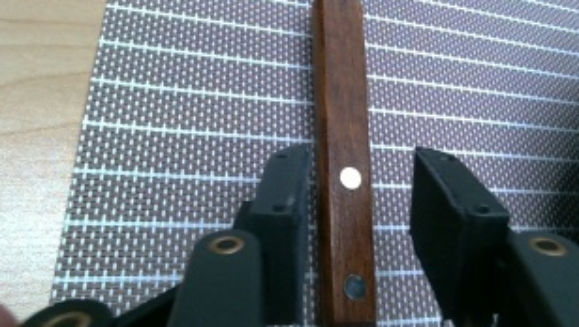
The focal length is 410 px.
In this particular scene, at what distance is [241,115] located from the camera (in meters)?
0.120

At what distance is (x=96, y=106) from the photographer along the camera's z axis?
0.112 m

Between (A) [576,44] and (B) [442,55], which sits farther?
(A) [576,44]

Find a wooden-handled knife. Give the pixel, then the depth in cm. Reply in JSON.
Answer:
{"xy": [341, 186], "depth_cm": 10.7}

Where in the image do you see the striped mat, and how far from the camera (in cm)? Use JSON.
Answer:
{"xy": [172, 111], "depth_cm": 11.6}

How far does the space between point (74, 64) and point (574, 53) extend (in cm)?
18.9

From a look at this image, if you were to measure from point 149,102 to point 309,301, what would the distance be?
69 mm

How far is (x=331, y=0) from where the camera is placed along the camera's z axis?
4.74 inches

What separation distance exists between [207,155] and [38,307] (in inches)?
1.99

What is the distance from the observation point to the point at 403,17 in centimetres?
14.9

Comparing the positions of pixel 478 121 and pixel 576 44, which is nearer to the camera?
pixel 478 121

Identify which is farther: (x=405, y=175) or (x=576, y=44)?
(x=576, y=44)

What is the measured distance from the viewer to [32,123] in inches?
4.22

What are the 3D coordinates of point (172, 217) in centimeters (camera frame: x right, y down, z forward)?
(-2.9, 1.3, 10.6)

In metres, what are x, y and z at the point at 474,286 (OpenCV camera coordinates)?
(0.034, 0.023, 0.072)

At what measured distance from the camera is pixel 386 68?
13.8 centimetres

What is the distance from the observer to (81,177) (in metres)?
0.105

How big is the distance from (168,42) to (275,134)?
4.2cm

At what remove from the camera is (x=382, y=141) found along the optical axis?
0.127 meters
